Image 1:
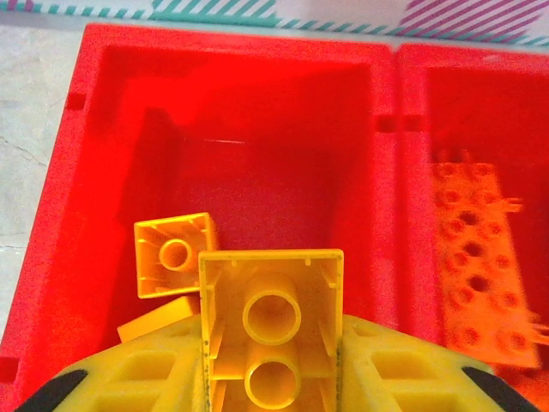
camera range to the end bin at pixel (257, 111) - 16 cm
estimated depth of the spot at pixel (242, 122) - 17 cm
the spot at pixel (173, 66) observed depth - 13 cm
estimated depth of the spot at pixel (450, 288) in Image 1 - 14 cm
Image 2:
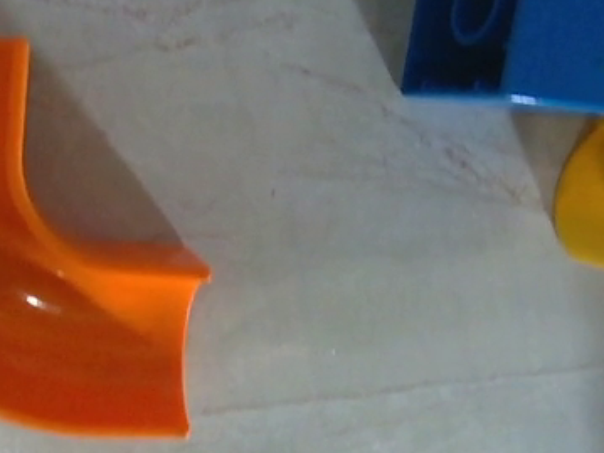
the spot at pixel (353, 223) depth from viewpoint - 14 cm
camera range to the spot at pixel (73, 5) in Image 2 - 11 cm
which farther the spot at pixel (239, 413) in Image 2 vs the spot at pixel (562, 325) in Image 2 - the spot at pixel (562, 325) in Image 2
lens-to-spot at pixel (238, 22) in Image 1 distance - 24 cm
